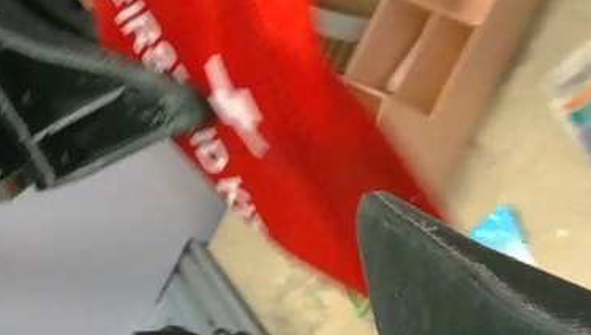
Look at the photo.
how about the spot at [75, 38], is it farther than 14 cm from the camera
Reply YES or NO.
YES.
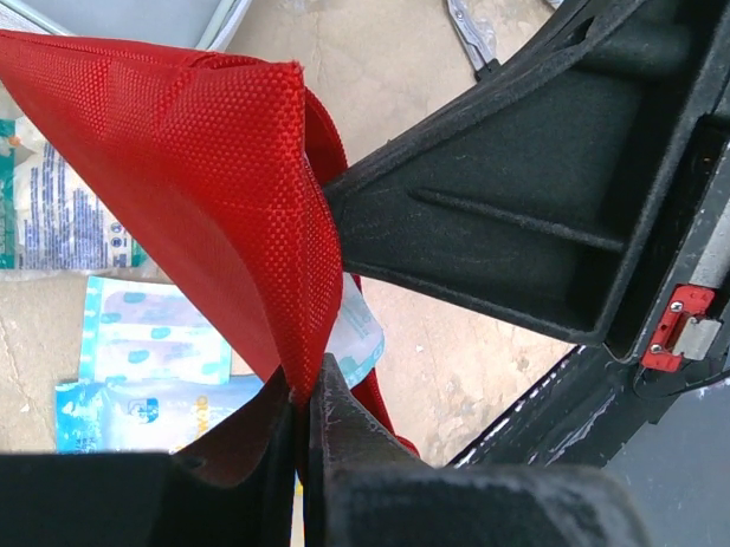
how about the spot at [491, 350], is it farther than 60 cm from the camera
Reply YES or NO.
NO.
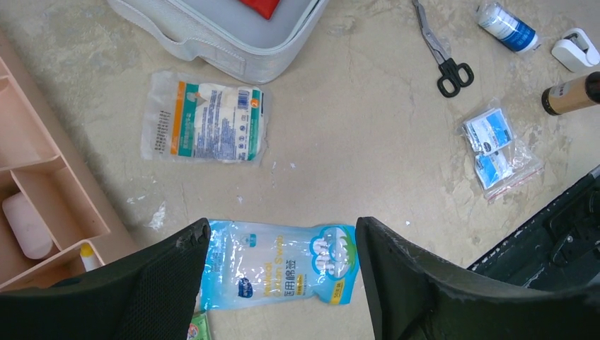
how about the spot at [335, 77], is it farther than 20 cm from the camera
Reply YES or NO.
YES.
